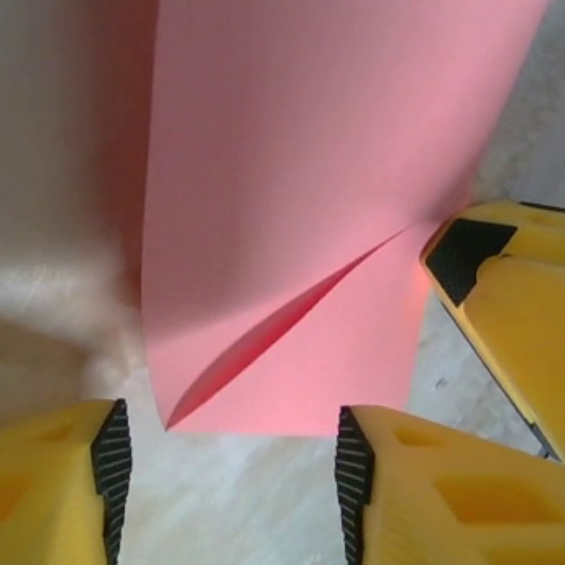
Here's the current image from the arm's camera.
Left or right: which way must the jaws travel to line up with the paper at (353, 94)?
Right
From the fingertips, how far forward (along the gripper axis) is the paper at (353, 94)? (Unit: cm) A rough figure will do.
3 cm
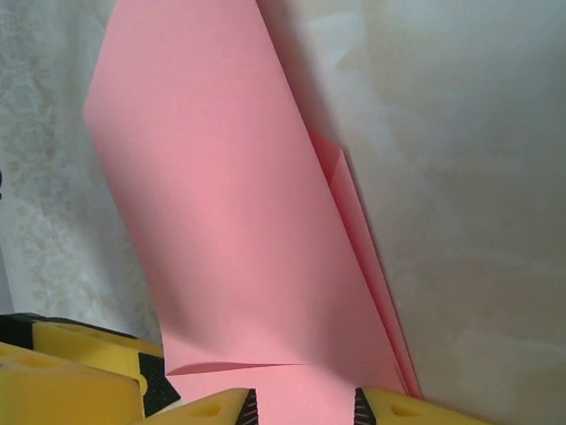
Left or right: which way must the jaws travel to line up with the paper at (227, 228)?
Left
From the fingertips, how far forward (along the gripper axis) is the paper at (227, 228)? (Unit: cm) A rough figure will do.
4 cm
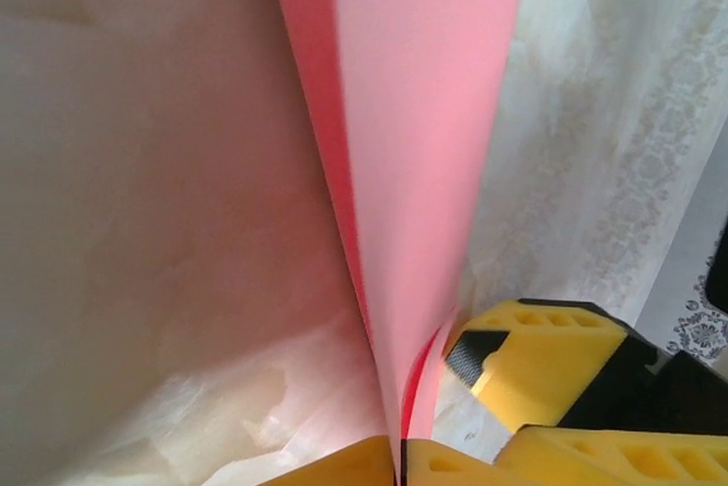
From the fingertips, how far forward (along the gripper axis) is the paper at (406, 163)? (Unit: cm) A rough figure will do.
4 cm
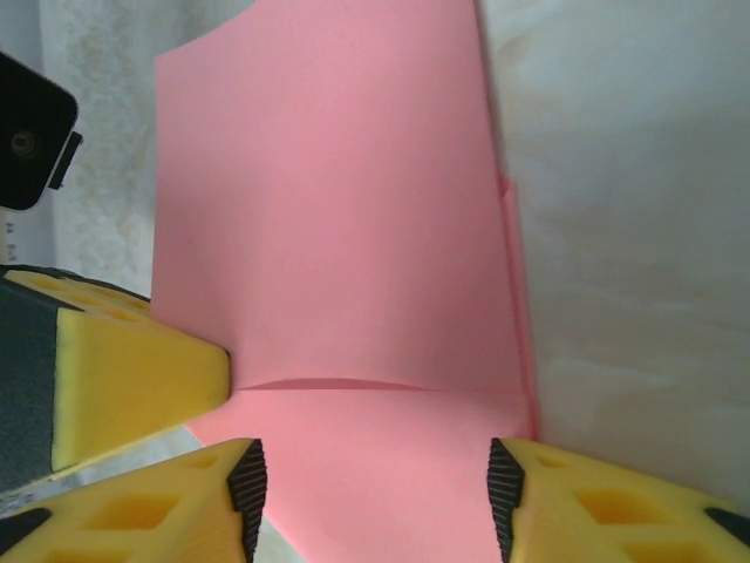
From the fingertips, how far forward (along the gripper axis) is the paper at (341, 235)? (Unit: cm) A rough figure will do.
6 cm
